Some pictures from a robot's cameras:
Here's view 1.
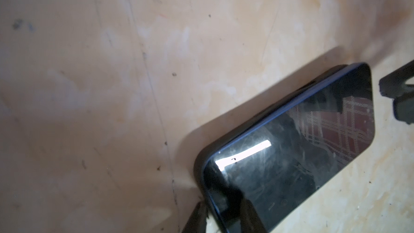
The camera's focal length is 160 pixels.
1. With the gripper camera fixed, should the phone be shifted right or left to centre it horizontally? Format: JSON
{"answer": "left"}
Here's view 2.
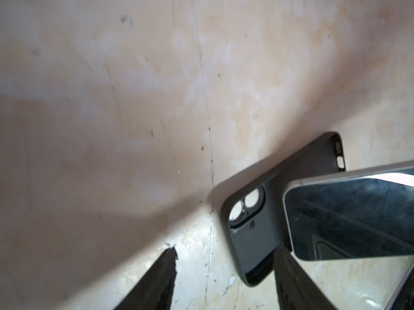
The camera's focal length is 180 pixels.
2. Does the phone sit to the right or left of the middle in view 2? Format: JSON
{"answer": "right"}
